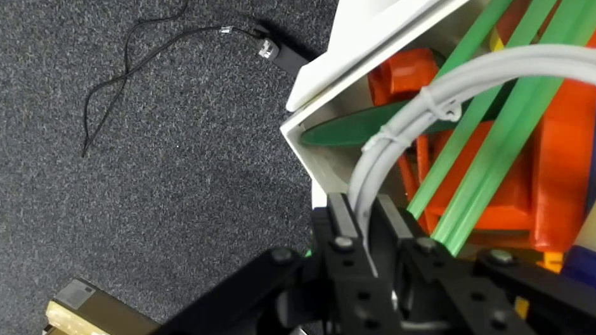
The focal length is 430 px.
(1) From this vantage point, how far off is the point at (52, 300) in meters? Use a full sentence.
Solution: From where the picture was taken, the point at (52, 300) is about 1.64 m away.
(2) Which is closer to where the photo was taken from, the point at (565, 165) or the point at (412, 302)? Use a full sentence.
Solution: Of the point at (565, 165) and the point at (412, 302), the one in front from the camera's view is the point at (412, 302).
(3) What's the range from the camera to the point at (184, 78) in meters? Use a full sentence.
Solution: Looking through the camera, the point at (184, 78) is about 1.19 m away.
(4) I'd like the distance from the camera to the point at (163, 223). Use meters. Use a full sentence.
Solution: The range from the camera to the point at (163, 223) is 1.46 m.
(5) Give me the depth of the point at (180, 200). Use meters. Use a full sentence.
Solution: The point at (180, 200) has a depth from the camera of 1.39 m.
(6) Let me know the depth of the point at (226, 233). Use meters. Use a full sentence.
Solution: The camera is separated from the point at (226, 233) by 1.39 m.
(7) Kindly provide the distance between the point at (565, 165) and the point at (52, 300). Use meters. Use a full sentence.
Solution: Taking depth into account, the point at (565, 165) and the point at (52, 300) are 1.88 m apart.
